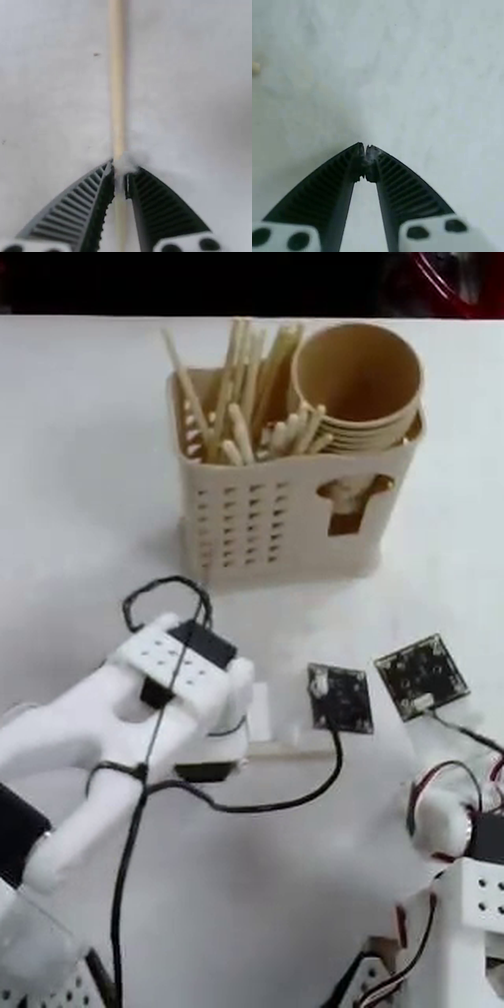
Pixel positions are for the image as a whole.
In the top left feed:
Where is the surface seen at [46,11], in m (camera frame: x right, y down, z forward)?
(-0.031, -0.045, 0.094)

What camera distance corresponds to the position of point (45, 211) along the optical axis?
0.316 ft

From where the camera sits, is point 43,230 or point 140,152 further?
point 140,152

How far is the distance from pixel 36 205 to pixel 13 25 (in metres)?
0.099

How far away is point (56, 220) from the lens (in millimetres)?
93

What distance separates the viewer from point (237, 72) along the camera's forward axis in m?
0.108

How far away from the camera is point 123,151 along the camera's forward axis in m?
0.127

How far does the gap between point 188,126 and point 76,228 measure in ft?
0.228

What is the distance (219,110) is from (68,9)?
0.267 ft

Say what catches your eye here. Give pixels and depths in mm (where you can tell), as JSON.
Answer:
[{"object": "matt white table", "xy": [225, 79], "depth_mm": 109}, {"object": "smooth wooden chopstick", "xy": [117, 79]}]

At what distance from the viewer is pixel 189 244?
0.078 meters

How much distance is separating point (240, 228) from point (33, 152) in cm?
13.8

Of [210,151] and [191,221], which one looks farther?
[210,151]

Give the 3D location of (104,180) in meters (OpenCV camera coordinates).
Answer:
(-0.010, 0.026, 0.115)

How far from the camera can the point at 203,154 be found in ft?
0.421

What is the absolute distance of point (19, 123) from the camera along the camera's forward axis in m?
0.117

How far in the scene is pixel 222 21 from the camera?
9.7 centimetres
